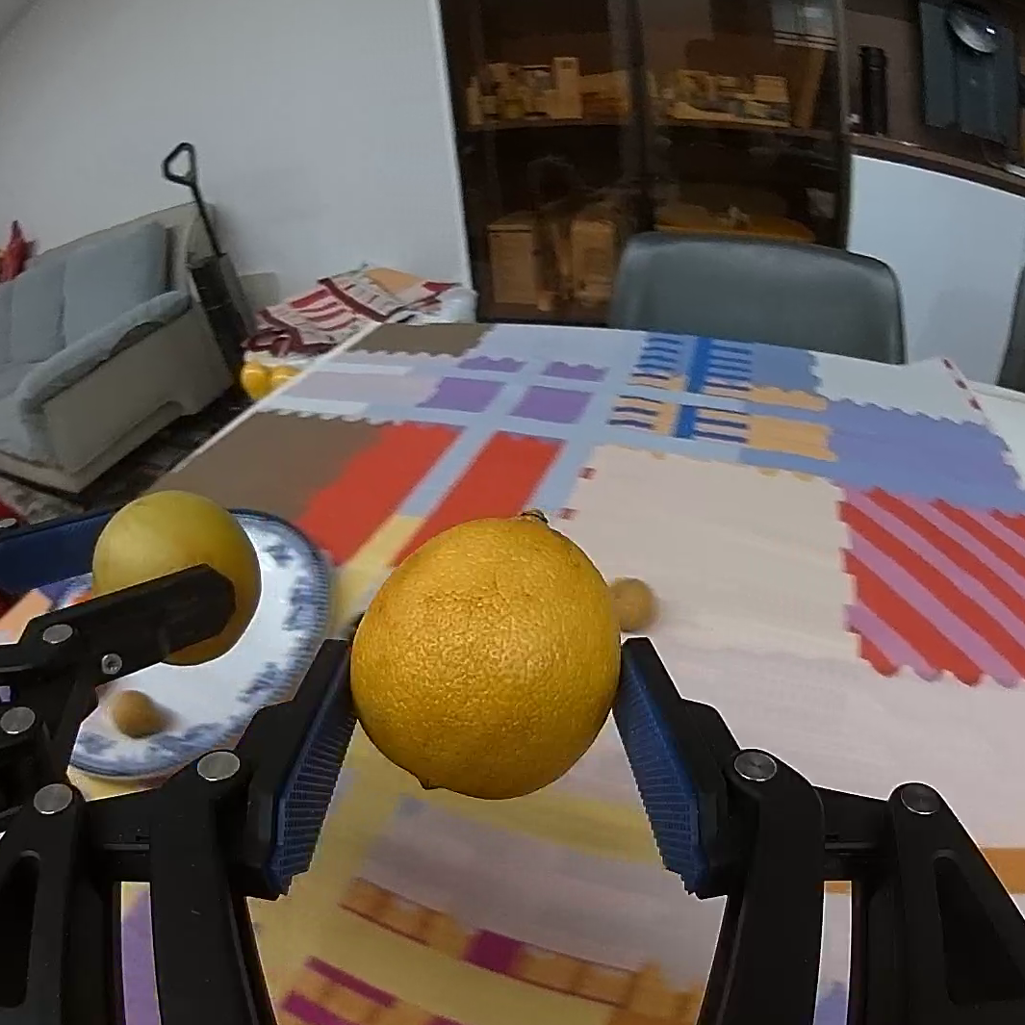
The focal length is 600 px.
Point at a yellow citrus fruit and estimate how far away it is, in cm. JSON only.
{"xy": [484, 664], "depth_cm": 9.0}
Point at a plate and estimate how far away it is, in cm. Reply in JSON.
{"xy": [212, 700], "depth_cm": 28.1}
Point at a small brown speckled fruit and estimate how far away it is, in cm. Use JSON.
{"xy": [633, 600], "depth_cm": 29.7}
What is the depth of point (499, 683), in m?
0.089
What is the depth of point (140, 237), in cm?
187.3
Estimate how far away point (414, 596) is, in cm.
9.9
